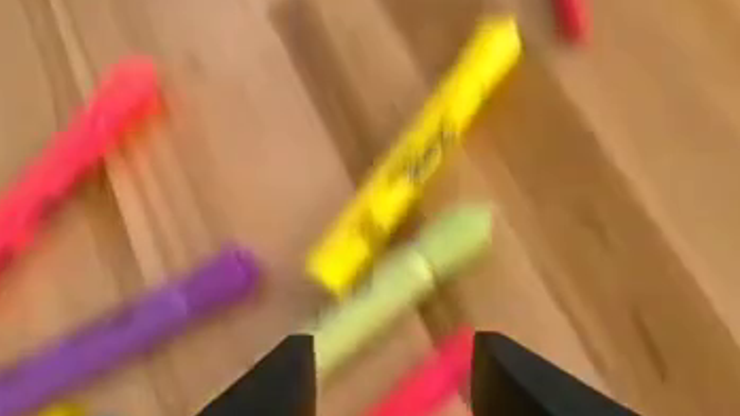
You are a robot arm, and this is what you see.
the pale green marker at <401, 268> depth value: 23 cm
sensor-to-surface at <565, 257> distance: 24 cm
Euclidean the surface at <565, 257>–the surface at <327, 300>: 8 cm
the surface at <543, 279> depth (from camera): 24 cm
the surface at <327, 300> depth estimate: 24 cm
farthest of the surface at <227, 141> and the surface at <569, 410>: the surface at <227, 141>
